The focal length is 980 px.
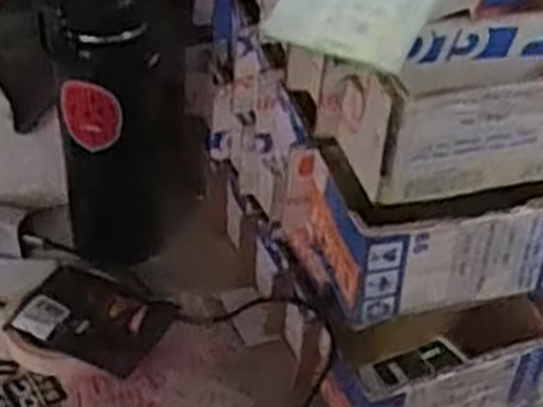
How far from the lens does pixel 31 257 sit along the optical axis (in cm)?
84.9

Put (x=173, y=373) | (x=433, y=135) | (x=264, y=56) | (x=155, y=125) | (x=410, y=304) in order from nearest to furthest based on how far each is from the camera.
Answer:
1. (x=433, y=135)
2. (x=410, y=304)
3. (x=264, y=56)
4. (x=173, y=373)
5. (x=155, y=125)

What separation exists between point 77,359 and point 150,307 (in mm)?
68

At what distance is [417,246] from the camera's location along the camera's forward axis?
1.815 feet

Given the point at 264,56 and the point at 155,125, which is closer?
the point at 264,56

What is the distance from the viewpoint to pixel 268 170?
72.8 centimetres

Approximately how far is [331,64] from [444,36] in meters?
0.068

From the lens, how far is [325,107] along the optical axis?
1.869 feet

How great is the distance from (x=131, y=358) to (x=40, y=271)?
5.10 inches

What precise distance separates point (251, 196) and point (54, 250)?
18.3 centimetres

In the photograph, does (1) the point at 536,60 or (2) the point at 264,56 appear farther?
(2) the point at 264,56

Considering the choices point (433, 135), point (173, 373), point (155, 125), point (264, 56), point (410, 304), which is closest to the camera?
point (433, 135)

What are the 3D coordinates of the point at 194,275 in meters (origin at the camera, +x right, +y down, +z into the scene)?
(-0.066, 0.063, 0.853)

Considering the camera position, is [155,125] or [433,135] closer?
[433,135]

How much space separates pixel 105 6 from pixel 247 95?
11.8 centimetres

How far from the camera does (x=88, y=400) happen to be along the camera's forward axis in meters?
0.736

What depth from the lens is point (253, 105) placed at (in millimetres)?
708

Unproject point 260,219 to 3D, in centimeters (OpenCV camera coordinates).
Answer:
(-0.9, 1.3, 80.2)

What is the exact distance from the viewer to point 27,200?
2.813ft

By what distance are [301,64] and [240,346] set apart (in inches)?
11.21

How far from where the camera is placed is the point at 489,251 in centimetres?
57.2

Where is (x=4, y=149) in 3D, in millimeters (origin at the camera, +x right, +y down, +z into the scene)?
(-228, -46, 848)

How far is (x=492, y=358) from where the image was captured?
0.682 m
